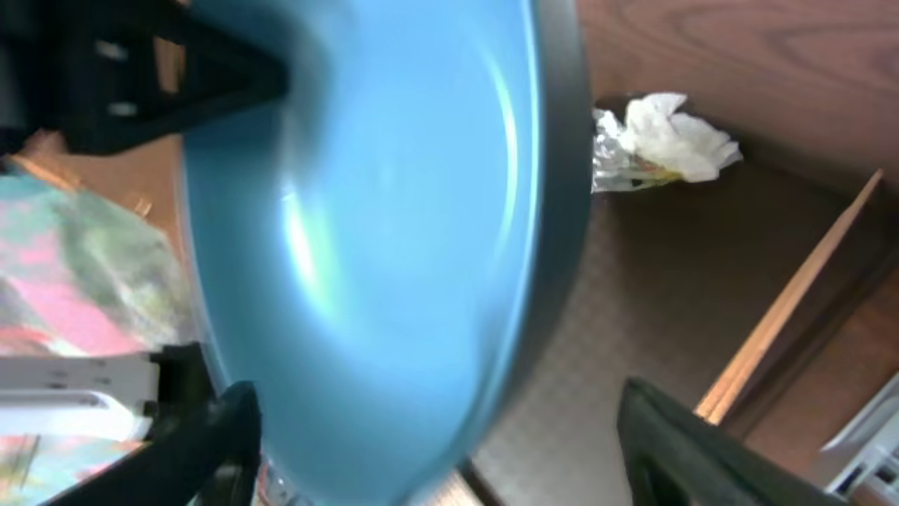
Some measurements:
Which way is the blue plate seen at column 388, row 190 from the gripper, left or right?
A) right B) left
B)

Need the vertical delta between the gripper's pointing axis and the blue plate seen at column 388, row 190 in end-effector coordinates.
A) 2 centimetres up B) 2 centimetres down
A)

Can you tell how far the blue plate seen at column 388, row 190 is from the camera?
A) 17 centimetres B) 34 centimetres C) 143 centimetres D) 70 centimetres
A)

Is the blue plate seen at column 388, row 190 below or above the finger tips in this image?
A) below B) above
B)

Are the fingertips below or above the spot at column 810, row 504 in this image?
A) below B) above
B)

